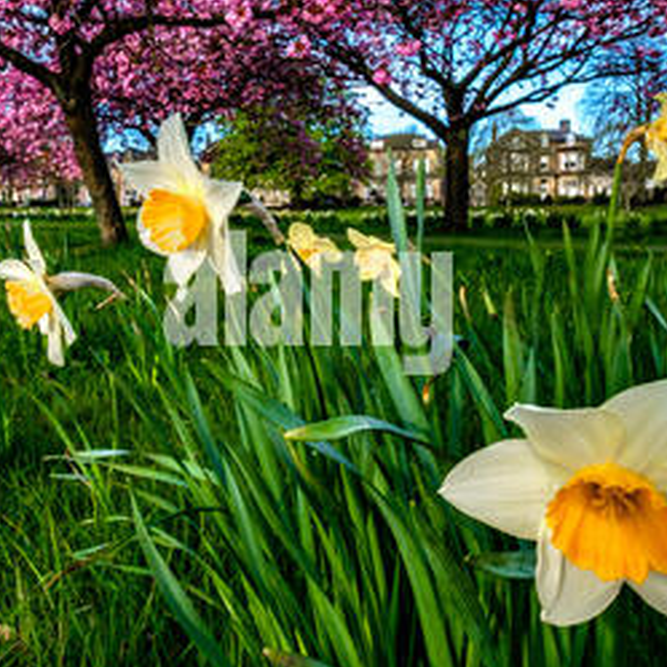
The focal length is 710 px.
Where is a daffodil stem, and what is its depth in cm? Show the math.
Position in the image: (617, 183)
Edge pixels: (606, 250), (636, 127)
Apparent size = √((636 - 606)² + (250 - 127)²) = 127 px
True size ≈ 6.0 cm
Distance = focal length × true size / apparent size = 710 × 6.0 / 127 = 33.5 cm
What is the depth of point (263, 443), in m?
0.344
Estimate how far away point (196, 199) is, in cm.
34.5
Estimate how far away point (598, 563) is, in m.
0.279
